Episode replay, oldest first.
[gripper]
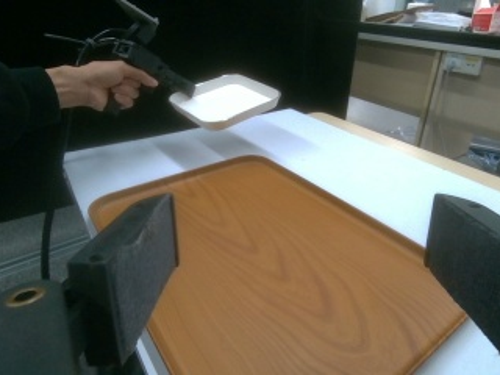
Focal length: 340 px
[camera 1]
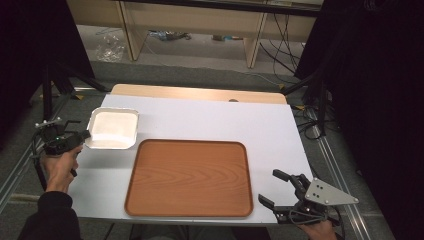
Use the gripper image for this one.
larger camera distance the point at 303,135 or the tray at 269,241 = The point at 303,135.
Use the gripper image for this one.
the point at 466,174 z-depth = 24in.
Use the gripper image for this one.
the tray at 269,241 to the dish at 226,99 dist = 13in.
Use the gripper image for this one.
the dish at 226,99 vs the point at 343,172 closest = The point at 343,172.
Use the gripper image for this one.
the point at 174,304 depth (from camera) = 12in.
